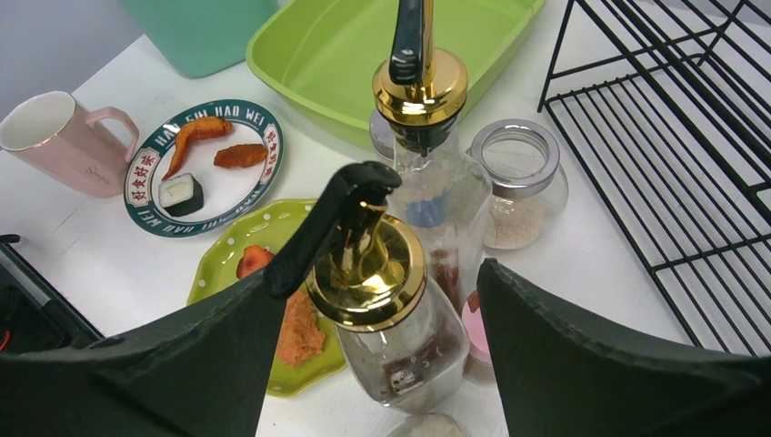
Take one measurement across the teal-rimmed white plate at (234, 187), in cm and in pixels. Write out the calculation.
True span: about 19.8 cm
Opposite edges: (128, 213), (277, 124)
Span in the image = sqrt((277 - 128)^2 + (213 - 124)^2) = 174 px
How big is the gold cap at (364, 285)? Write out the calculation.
True span: about 3.4 cm
Opposite edges: (336, 324), (408, 226)
Span in the image = sqrt((408 - 336)^2 + (324 - 226)^2) = 122 px
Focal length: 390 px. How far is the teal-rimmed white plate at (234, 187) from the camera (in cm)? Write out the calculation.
Distance from the camera = focal length * true span / span in the image = 390 * 19.8 / 174 = 44.4 cm
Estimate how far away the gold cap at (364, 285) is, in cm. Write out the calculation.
Distance from the camera = focal length * true span / span in the image = 390 * 3.4 / 122 = 10.9 cm
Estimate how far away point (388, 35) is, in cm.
55.5
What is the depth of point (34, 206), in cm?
50.2
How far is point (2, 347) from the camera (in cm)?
40.4
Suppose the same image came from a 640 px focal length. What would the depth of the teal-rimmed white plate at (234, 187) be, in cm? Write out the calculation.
Distance from the camera = focal length * true span / span in the image = 640 * 19.8 / 174 = 72.8 cm
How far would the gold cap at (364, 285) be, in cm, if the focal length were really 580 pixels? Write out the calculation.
Distance from the camera = focal length * true span / span in the image = 580 * 3.4 / 122 = 16.2 cm
